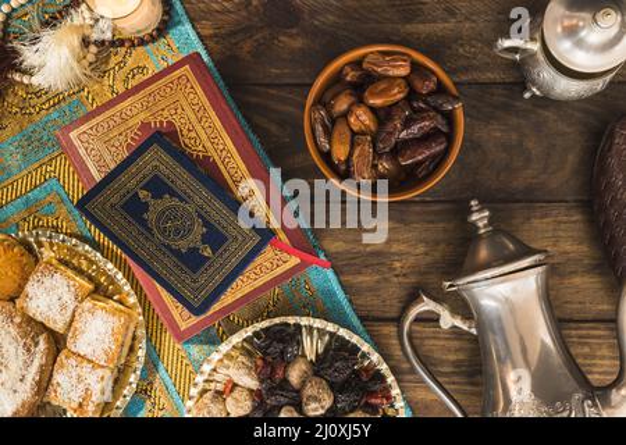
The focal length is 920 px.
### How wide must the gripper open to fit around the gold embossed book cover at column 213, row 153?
Maybe 15.0 centimeters.

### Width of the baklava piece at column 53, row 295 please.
About 5.2 centimeters across.

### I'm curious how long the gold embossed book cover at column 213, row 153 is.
Around 21.3 centimeters long.

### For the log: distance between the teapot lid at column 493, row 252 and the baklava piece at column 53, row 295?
I'd say 37.3 centimeters.

